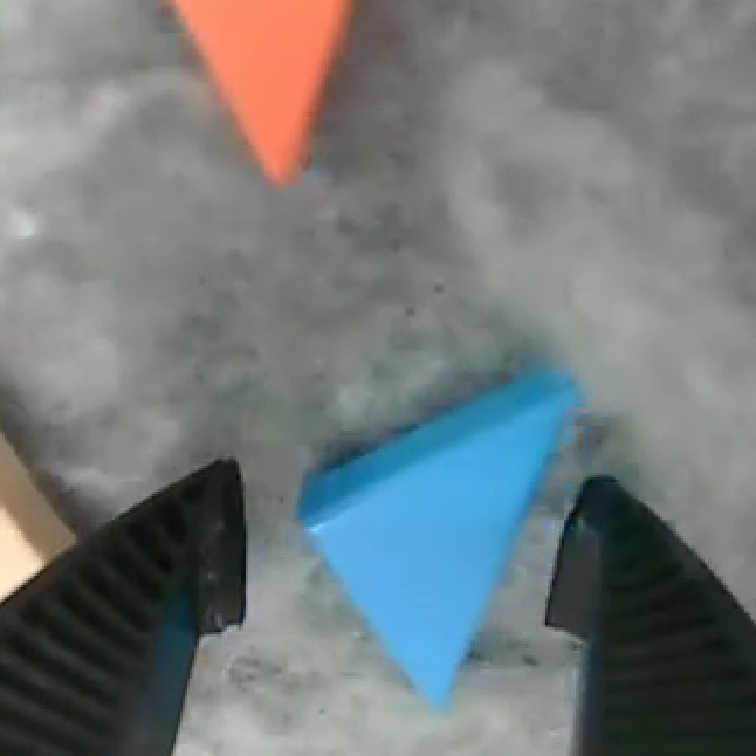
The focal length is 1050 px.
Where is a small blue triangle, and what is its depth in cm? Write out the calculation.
Location: (413, 520)
Endpoints: (334, 468), (510, 545)
Size in the image = sqrt((510 - 334)^2 + (545 - 468)^2) = 192 px
True size: about 2.2 cm
Distance from the camera = focal length * true size / size in the image = 1050 * 2.2 / 192 = 12.0 cm
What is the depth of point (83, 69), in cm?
10.4
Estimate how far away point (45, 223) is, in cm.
11.2
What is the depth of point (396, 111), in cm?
10.6
